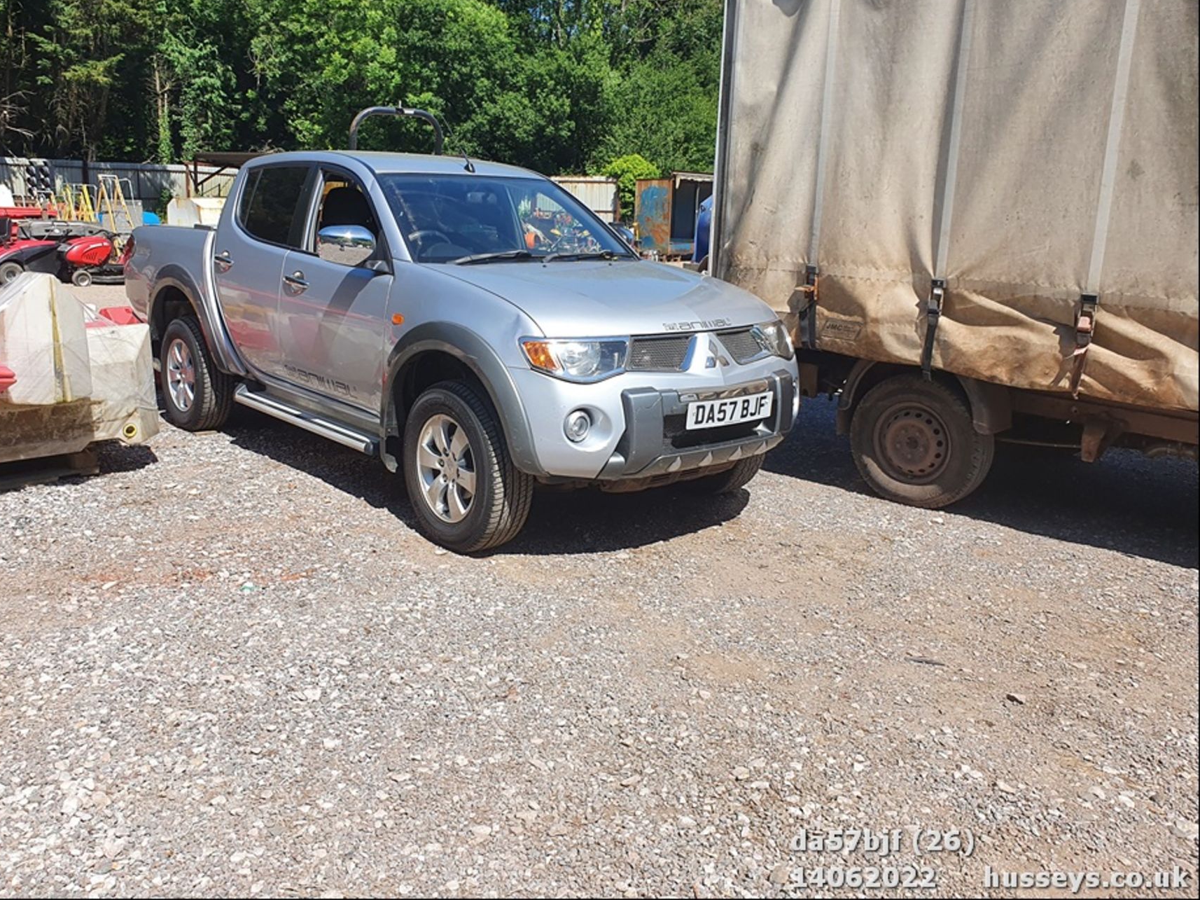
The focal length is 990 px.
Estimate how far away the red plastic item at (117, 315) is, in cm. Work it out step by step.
Endpoints: (93, 318), (141, 318)
Real size ≈ 33.0 cm
Size in the image = 141 − 93 = 48 px
Distance = focal length × real size / size in the image = 990 × 33.0 / 48 = 680.6 cm
